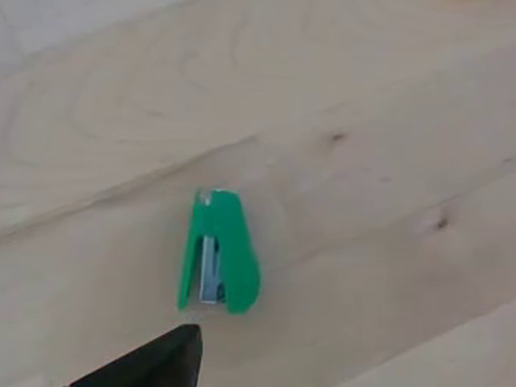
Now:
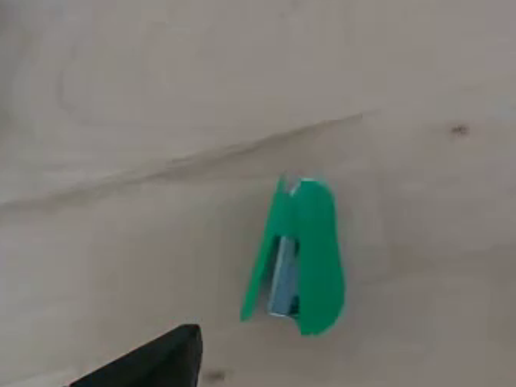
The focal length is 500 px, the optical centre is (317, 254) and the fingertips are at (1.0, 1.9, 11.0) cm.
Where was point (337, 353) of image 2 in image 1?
[261, 328]
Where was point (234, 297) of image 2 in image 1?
[169, 293]
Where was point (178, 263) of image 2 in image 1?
[121, 272]
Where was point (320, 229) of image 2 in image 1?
[234, 228]
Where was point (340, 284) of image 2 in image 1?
[256, 271]
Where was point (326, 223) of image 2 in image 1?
[238, 223]
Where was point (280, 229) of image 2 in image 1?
[201, 232]
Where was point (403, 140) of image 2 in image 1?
[293, 150]
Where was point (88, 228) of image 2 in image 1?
[42, 253]
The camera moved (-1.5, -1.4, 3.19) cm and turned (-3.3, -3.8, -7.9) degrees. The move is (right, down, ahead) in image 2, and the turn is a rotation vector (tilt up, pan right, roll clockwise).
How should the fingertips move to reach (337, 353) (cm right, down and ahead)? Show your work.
Same point in image 1: (261, 328)
Lens distortion: small
With the camera's turn undone = (261, 328) rotated by (3.3, 3.8, 7.9) degrees = (287, 293)
Shift in y = 293 - 353 = -60 px
Pixels from centre = 293 - 254 = 39 px
Depth = (focal length * move down - pixels from centre * move ahead) / shift = (500 * (-1.4) - 39 * 3.19) / (-60) = (-700 - 124.41) / (-60) = -824.41 / (-60) = 13.7 cm
Right of the camera = (x - centre x) * depth / focal length = (337 - 317) * 13.7 / 500 = 0.5 cm
Down from the camera = (y - centre y) * depth / focal length = (353 - 254) * 13.7 / 500 = 2.7 cm
Offset = (right, down, depth) - fingertips = (0.5, 2.7, 13.7) - (1.0, 1.9, 11.0) = (-0.5, 0.8, 2.7) cm
Would closing now pinch that exact spot? no
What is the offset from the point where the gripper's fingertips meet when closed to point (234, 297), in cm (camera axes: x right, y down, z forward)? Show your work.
Same point in image 1: (169, 293)
Lens distortion: small
With the camera's turn undone = (169, 293) rotated by (3.3, 3.8, 7.9) degrees = (203, 246)
Shift in y = 246 - 297 = -51 px
Pixels from centre = 246 - 254 = -8 px
Depth = (focal length * move down - pixels from centre * move ahead) / shift = (500 * (-1.4) - (-8) * 3.19) / (-51) = (-700 - (-25.52)) / (-51) = -674.48 / (-51) = 13.2 cm
Right of the camera = (x - centre x) * depth / focal length = (234 - 317) * 13.2 / 500 = -2.2 cm
Down from the camera = (y - centre y) * depth / focal length = (297 - 254) * 13.2 / 500 = 1.1 cm
Offset = (right, down, depth) - fingertips = (-2.2, 1.1, 13.2) - (1.0, 1.9, 11.0) = (-3.2, -0.8, 2.2) cm
Would closing now pinch that exact spot? no
